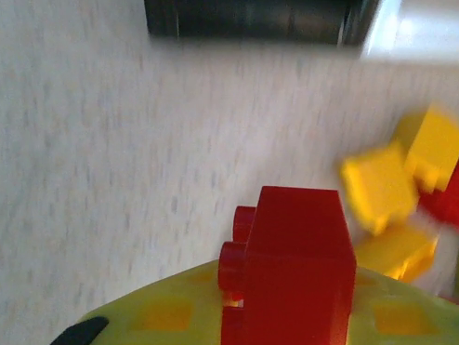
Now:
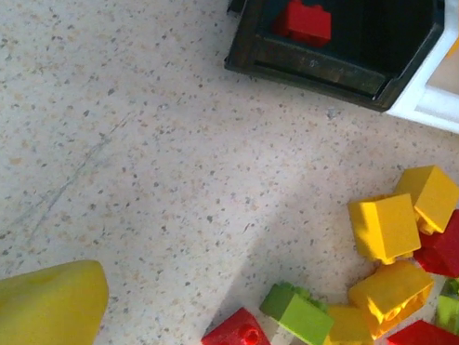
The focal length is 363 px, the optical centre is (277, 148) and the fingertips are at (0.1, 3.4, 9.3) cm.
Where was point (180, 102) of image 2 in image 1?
[122, 86]
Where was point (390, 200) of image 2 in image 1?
[373, 155]
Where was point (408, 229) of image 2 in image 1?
[397, 184]
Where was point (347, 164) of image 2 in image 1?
[327, 119]
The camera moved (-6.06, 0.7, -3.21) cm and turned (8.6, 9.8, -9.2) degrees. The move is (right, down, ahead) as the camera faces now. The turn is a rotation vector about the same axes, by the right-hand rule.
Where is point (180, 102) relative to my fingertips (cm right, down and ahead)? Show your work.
Same point in image 1: (122, 86)
Lens distortion: small
Corrected for the turn = (122, 86) rotated by (-8.6, -9.8, 9.2) degrees = (55, 107)
Disparity in x = 55 - 180 = -125 px
Pixels from centre = 55 - 277 = -222 px
Depth = (focal length * move right - pixels from centre * move ahead) / disparity = (363 * (-6.06) - (-222) * (-3.21)) / (-125) = (-2199.78 - 712.62) / (-125) = -2912.4 / (-125) = 23.3 cm
Right of the camera = (x - centre x) * depth / focal length = (180 - 277) * 23.3 / 363 = -6.2 cm
Down from the camera = (y - centre y) * depth / focal length = (102 - 148) * 23.3 / 363 = -3.0 cm
From the fingertips = (right, down, depth) - fingertips = (-6.2, -3.0, 23.3) - (0.1, 3.4, 9.3) = (-6.3, -6.4, 14.0) cm
Between the fingers? no
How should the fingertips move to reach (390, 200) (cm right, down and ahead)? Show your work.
Same point in image 1: (373, 155)
Lens distortion: small
Corrected for the turn = (373, 155) rotated by (-8.6, -9.8, 9.2) degrees = (303, 219)
Disparity in x = 303 - 390 = -87 px
Pixels from centre = 303 - 277 = 26 px
Depth = (focal length * move right - pixels from centre * move ahead) / disparity = (363 * (-6.06) - 26 * (-3.21)) / (-87) = (-2199.78 - (-83.46)) / (-87) = -2116.32 / (-87) = 24.3 cm
Right of the camera = (x - centre x) * depth / focal length = (390 - 277) * 24.3 / 363 = 7.6 cm
Down from the camera = (y - centre y) * depth / focal length = (200 - 148) * 24.3 / 363 = 3.5 cm
From the fingertips = (right, down, depth) - fingertips = (7.6, 3.5, 24.3) - (0.1, 3.4, 9.3) = (7.5, 0.1, 15.0) cm
Between the fingers? no
